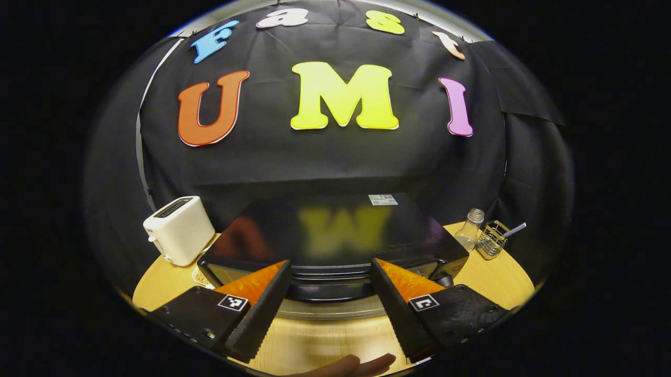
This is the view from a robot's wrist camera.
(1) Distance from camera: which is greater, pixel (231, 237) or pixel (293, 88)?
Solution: pixel (293, 88)
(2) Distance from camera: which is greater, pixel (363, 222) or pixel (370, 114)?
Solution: pixel (370, 114)
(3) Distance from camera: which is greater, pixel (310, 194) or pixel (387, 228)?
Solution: pixel (310, 194)
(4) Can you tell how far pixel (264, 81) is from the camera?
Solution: about 382 mm
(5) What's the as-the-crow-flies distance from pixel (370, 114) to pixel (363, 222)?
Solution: about 394 mm
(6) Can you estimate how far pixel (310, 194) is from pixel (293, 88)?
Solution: about 377 mm
